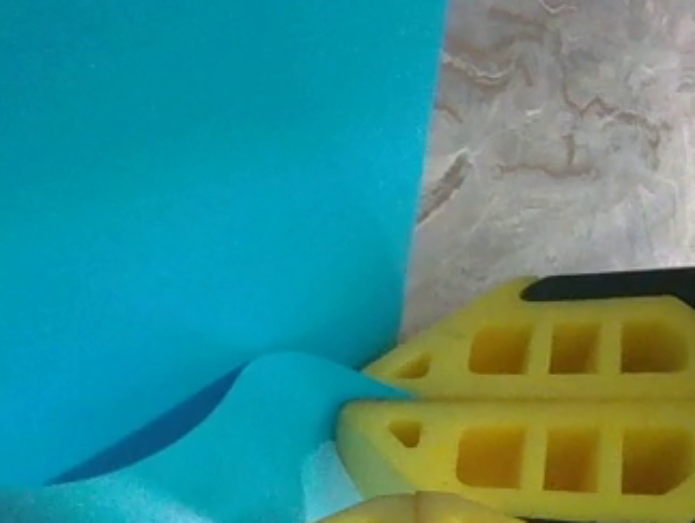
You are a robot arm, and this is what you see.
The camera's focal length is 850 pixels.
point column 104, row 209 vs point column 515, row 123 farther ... point column 515, row 123
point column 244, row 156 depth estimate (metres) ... 0.118
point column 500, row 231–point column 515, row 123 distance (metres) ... 0.023
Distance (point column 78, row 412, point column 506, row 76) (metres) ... 0.103
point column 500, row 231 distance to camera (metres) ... 0.177
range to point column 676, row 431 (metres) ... 0.117
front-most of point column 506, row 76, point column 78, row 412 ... point column 78, row 412
